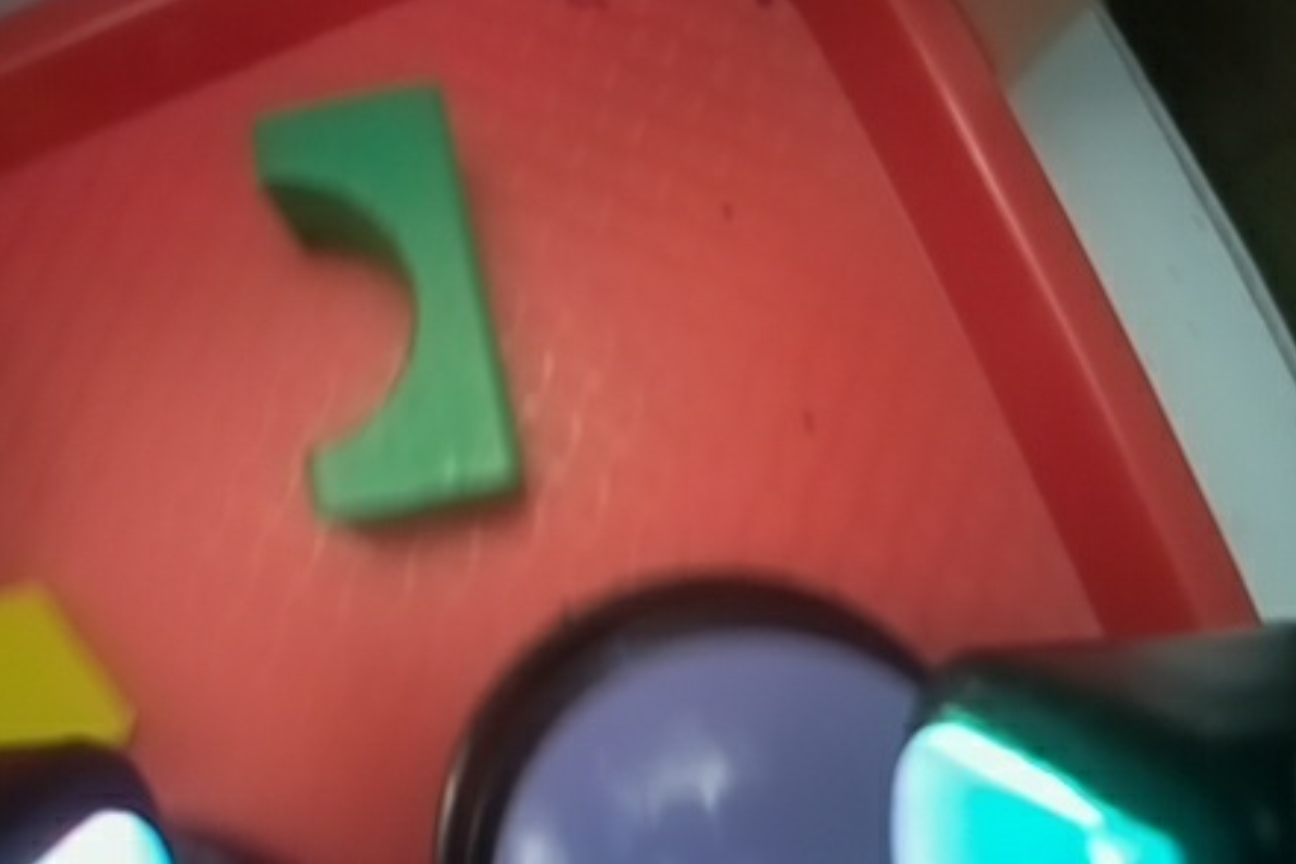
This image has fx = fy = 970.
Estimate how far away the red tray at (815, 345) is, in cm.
16.1
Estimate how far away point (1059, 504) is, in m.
0.160
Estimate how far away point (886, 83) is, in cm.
16.5
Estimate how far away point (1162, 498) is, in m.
0.149
